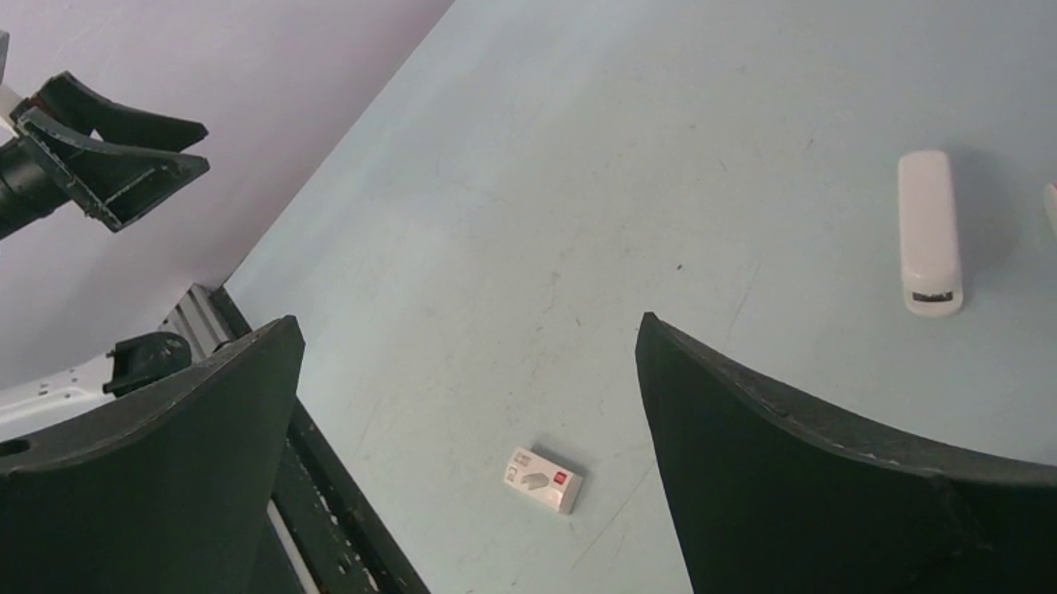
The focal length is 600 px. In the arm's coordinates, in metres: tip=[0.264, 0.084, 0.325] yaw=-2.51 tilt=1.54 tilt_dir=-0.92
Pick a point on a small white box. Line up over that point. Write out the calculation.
Small white box: pixel (540, 479)
Where the gripper would land: (746, 549)
Offset right in the image ≈ -0.128 m
Offset up in the image ≈ 0.059 m
Image right, in the arm's axes = (cos(yaw), sin(yaw)) = (cos(-2.51), sin(-2.51)) = (-0.807, -0.590)
Image up, in the arm's axes = (-sin(yaw), cos(yaw)) = (0.590, -0.807)
Move = offset right * image right + offset up * image up = -0.128 * (-0.807, -0.590) + 0.059 * (0.590, -0.807) = (0.138, 0.028) m
New position = tip + move = (0.264, 0.084) + (0.138, 0.028) = (0.402, 0.112) m
Length of the move = sqrt(0.138^2 + 0.028^2) = 0.141 m
Lined up already (within 0.02 m)? 0.141 >= 0.02, so no
